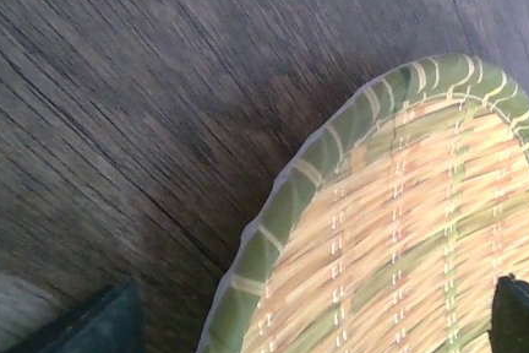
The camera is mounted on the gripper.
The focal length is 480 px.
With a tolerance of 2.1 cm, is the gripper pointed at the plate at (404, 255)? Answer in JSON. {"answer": false}
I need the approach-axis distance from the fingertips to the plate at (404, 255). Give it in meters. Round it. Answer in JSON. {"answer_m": 0.05}
